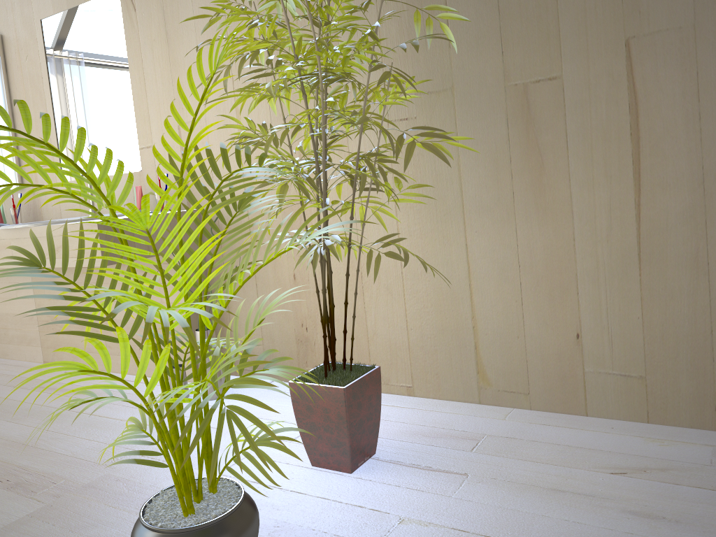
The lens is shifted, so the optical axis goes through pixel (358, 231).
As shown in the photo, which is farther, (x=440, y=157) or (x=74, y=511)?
(x=74, y=511)

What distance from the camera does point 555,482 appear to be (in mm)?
1610

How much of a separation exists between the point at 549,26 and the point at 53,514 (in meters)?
2.03

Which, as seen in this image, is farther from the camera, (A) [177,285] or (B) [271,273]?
(B) [271,273]

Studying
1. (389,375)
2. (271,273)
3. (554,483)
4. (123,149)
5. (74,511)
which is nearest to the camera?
(554,483)

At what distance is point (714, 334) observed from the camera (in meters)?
1.79

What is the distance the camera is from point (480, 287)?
215cm

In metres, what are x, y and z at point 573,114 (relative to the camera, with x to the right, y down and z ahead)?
(0.67, -0.36, 1.92)

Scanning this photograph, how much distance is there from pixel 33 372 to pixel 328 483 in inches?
87.9

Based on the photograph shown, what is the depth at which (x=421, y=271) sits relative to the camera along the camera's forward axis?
2.26 m

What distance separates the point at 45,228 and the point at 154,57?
3.00ft

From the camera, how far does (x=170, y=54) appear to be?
2.80 m

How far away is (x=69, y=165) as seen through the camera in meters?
1.15

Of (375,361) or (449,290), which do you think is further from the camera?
(375,361)

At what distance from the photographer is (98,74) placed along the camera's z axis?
3.09 m

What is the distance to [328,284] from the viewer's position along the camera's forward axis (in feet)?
6.06

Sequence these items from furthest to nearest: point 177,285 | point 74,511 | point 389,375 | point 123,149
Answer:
point 123,149 > point 389,375 > point 74,511 > point 177,285

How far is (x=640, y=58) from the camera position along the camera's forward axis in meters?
1.80

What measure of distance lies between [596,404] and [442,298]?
23.9 inches

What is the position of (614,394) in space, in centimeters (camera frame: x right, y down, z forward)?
(81, 52, 196)

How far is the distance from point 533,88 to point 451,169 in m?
0.38

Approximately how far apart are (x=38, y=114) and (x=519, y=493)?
3.11 m

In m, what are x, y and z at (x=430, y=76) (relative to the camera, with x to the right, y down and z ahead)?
(0.25, -0.54, 2.15)
